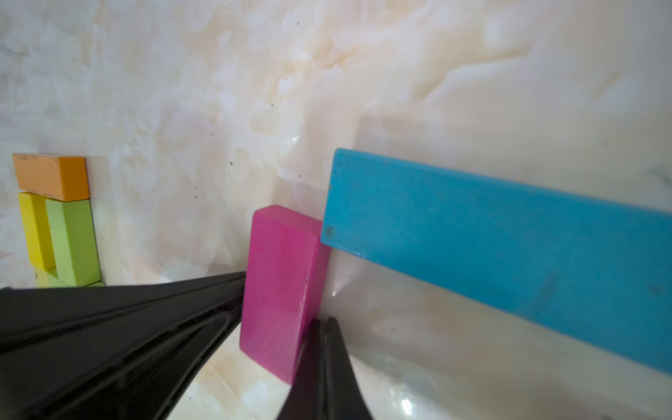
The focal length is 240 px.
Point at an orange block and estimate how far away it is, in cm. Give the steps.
Pixel: (52, 175)
Edge pixels: (50, 197), (51, 154)
Span in pixels = √((51 - 50)² + (197 - 154)²) = 43 px
Real span ≈ 2.9 cm
Distance = focal length × real span / span in pixels = 240 × 2.9 / 43 = 16.2 cm
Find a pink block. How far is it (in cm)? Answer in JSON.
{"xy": [288, 261], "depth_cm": 7.8}
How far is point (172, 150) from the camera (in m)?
0.125
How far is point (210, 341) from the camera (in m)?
0.091
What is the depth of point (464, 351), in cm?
7.5
